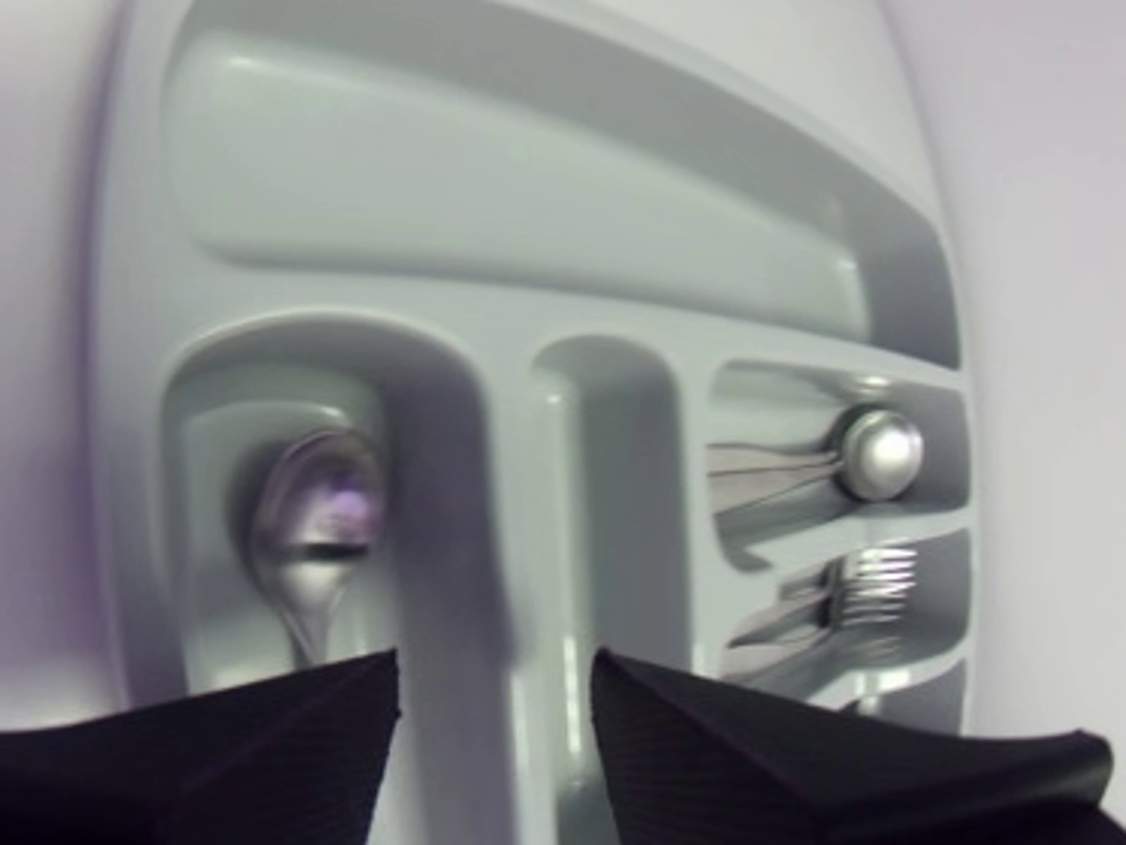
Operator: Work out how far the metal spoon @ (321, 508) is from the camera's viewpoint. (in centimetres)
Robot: Roughly 13.2 centimetres.
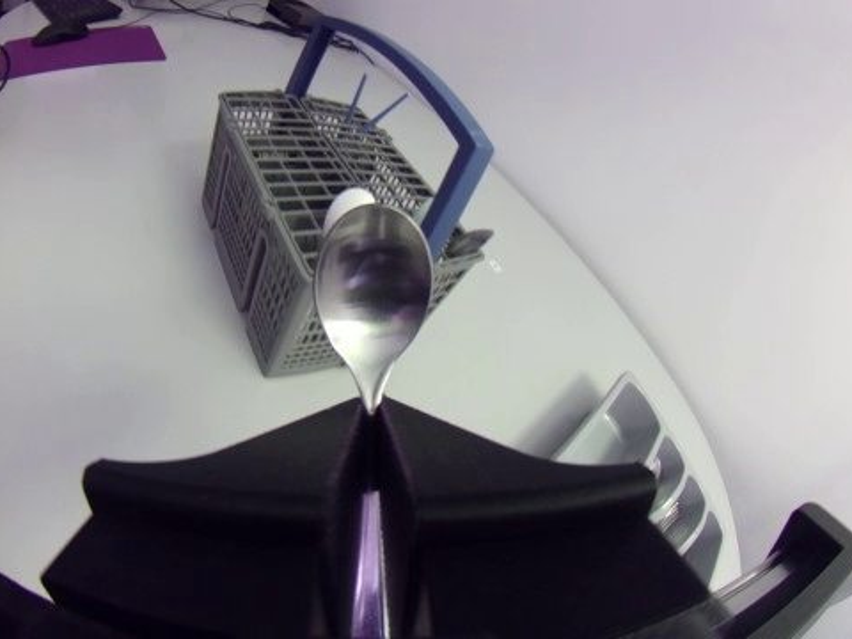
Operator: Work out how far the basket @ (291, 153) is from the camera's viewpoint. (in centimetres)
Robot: Roughly 27.9 centimetres.
